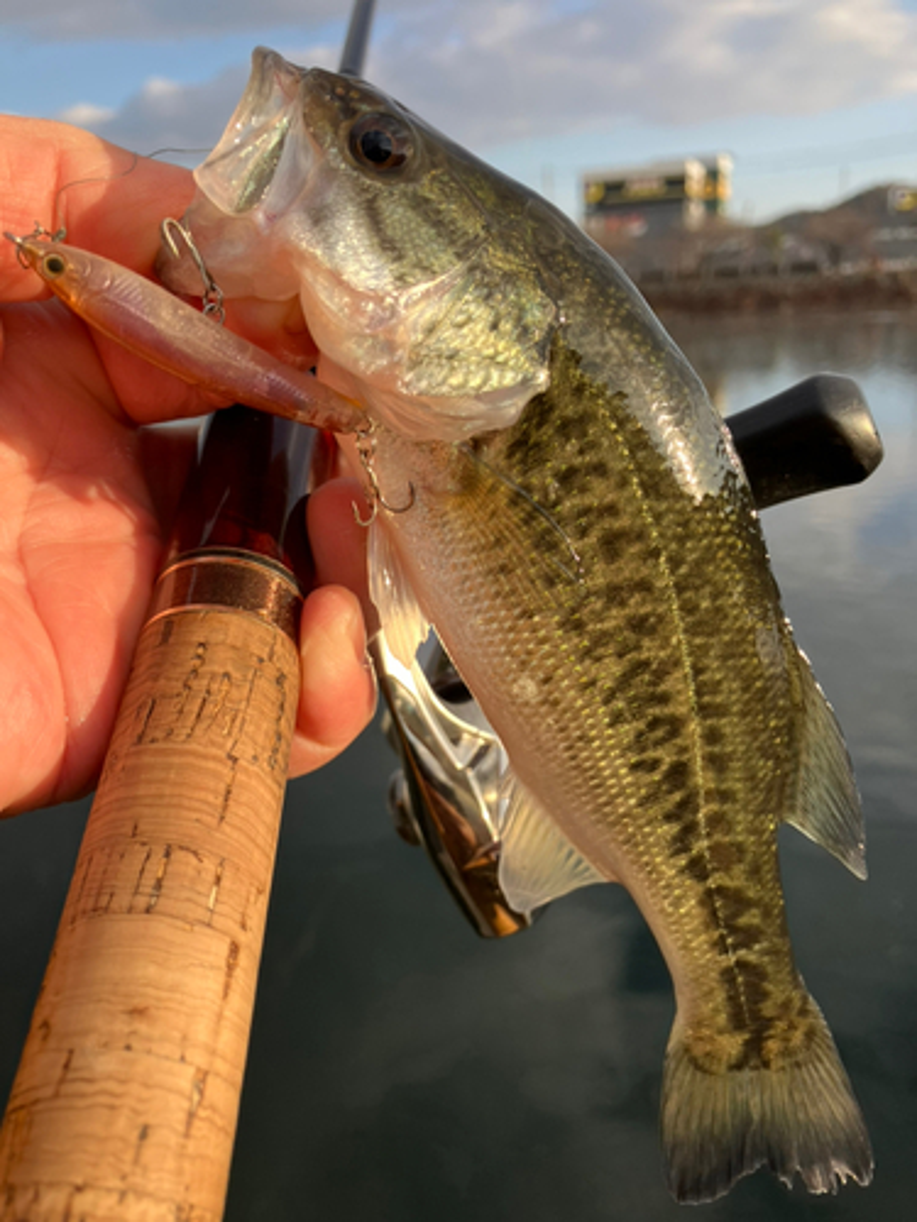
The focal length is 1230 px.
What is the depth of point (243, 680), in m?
0.193
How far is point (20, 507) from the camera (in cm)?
22.9
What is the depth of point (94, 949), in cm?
15.7
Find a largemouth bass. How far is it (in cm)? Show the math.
Location: (568, 580)
Endpoints: (324, 72), (852, 1176)
Span in the image = sqrt((852 - 324)**2 + (1176 - 72)**2) = 1224 px
Physical span ~ 20.6 cm
Depth = focal length * physical span / span in the image = 1230 * 20.6 / 1224 = 20.7 cm
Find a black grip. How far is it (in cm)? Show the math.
Location: (808, 441)
Endpoints: (742, 460), (871, 416)
Span in the image = sqrt((871 - 742)**2 + (460 - 416)**2) = 136 px
Physical span ~ 2.5 cm
Depth = focal length * physical span / span in the image = 1230 * 2.5 / 136 = 22.6 cm
